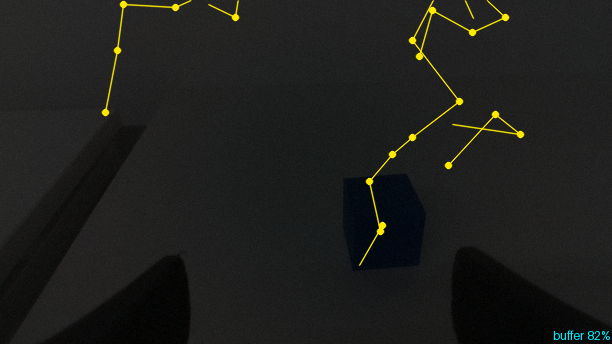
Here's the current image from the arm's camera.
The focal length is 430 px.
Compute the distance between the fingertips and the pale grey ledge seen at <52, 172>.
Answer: Something like 41.8 cm.
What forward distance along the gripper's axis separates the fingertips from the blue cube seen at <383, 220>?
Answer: I'd say 15.9 cm.
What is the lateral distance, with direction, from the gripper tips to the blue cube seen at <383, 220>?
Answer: Best guess: 4.8 cm to the right.
